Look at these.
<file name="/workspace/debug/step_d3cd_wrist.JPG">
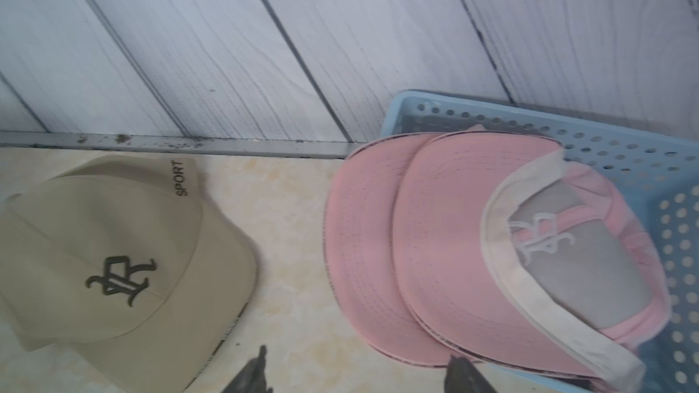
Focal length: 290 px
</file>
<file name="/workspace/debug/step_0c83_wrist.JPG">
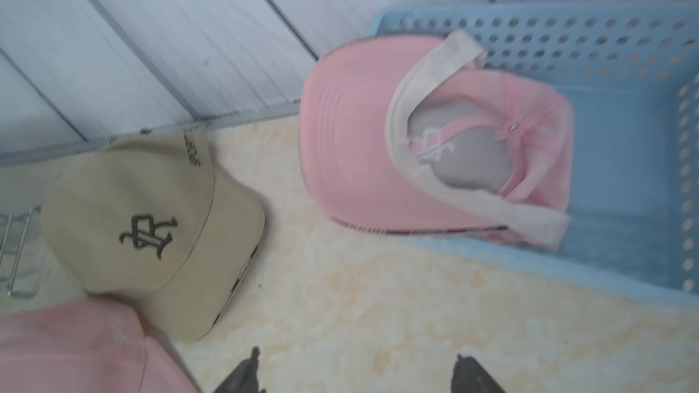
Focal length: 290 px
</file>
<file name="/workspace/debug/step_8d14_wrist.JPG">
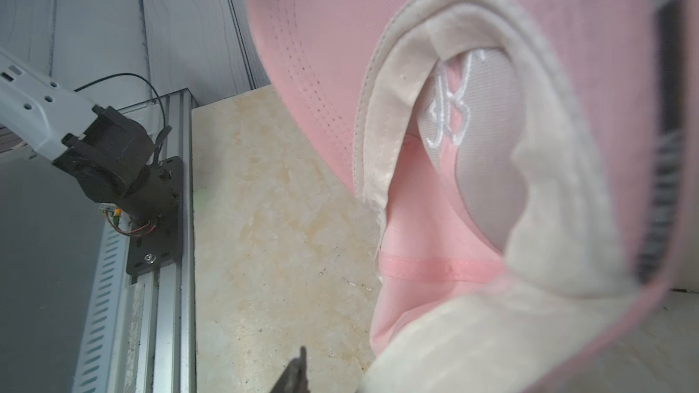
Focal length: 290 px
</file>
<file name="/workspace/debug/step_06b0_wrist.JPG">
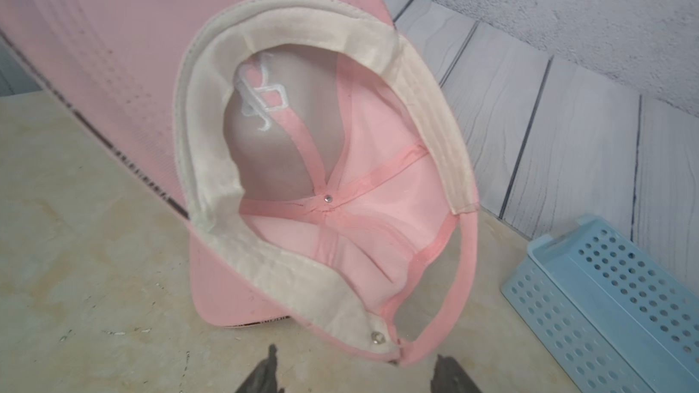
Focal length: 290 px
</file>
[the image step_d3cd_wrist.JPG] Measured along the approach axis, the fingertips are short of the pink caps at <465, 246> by 12 cm.
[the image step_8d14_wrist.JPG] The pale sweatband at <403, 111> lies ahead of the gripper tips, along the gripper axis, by 7 cm.
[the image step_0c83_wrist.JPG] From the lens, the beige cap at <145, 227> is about 28 cm away.
